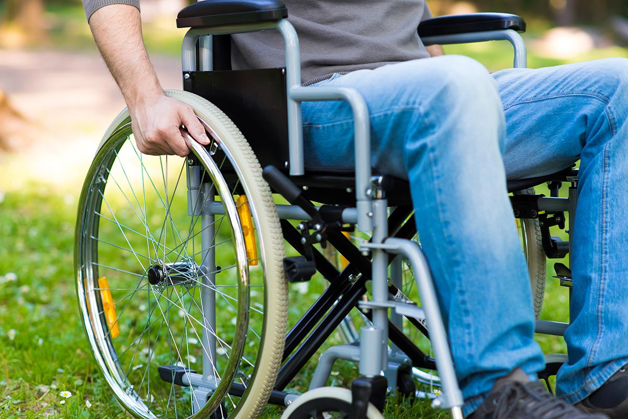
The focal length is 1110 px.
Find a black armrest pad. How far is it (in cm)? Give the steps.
Pixel: (471, 23)
Edge pixels: (419, 27), (524, 21)
Apparent span = √((524 - 419)² + (27 - 21)²) = 105 px
Real span ≈ 23.3 cm
Depth = focal length × real span / apparent span = 1110 × 23.3 / 105 = 246.3 cm
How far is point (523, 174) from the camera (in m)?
2.121
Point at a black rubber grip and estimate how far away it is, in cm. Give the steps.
Pixel: (280, 183)
Edge pixels: (264, 167), (297, 198)
Apparent span = √((297 - 264)² + (198 - 167)²) = 45 px
Real span ≈ 7.7 cm
Depth = focal length × real span / apparent span = 1110 × 7.7 / 45 = 189.9 cm
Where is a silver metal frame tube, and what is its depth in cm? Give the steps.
Pixel: (431, 319)
Edge pixels: (406, 240), (458, 406)
Apparent span = √((458 - 406)² + (406 - 240)²) = 174 px
Real span ≈ 27.0 cm
Depth = focal length × real span / apparent span = 1110 × 27.0 / 174 = 172.2 cm
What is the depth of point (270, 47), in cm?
212.5
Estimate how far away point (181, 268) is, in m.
2.156
